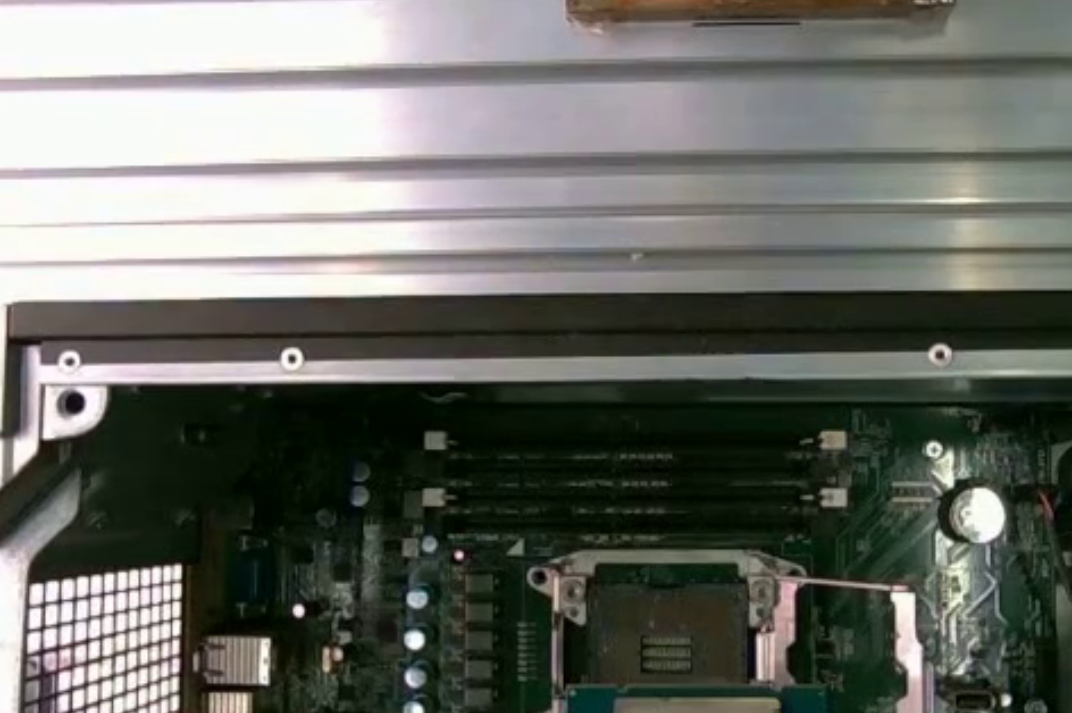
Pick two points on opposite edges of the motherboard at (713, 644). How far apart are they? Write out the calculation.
Real span ≈ 30.3 cm
Edges: (205, 636), (1055, 650)
Apparent span = √((1055 - 205)² + (650 - 636)²) = 850 px
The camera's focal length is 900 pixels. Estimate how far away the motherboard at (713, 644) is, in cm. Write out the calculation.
Depth = focal length × real span / apparent span = 900 × 30.3 / 850 = 32.1 cm
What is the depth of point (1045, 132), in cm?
36.5
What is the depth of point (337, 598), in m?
0.34
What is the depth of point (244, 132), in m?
0.38
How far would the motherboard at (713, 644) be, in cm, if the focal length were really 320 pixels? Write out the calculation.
Depth = focal length × real span / apparent span = 320 × 30.3 / 850 = 11.4 cm
